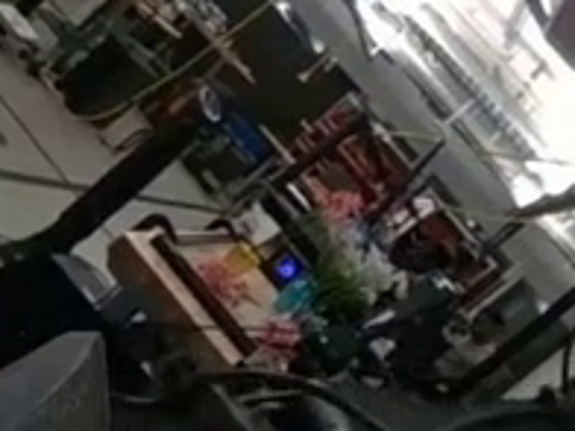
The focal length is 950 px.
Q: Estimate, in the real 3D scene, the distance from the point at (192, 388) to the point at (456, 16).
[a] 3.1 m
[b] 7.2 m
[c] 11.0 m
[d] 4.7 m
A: d
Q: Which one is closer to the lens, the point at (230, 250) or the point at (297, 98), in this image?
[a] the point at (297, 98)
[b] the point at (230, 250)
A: b
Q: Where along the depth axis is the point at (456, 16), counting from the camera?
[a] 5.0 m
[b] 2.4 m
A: a
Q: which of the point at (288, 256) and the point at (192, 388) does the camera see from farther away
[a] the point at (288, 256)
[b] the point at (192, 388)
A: a
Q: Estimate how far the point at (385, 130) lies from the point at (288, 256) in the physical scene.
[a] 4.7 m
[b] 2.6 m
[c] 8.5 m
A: b
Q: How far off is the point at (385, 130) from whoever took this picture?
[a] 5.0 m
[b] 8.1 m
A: a
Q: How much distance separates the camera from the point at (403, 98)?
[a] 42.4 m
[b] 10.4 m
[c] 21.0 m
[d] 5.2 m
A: d
